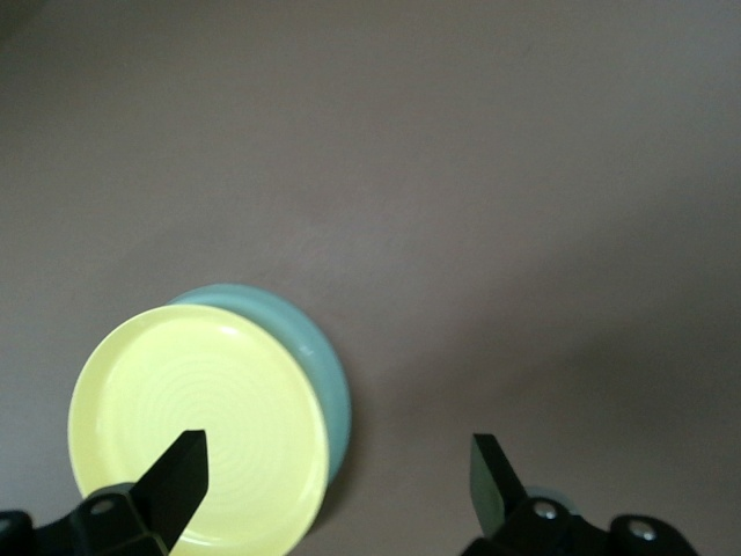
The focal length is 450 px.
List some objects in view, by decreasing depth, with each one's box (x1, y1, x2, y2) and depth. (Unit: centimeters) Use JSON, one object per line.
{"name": "yellow plate", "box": [68, 306, 329, 556], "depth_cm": 30.5}
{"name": "blue plate", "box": [168, 284, 351, 481], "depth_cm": 29.8}

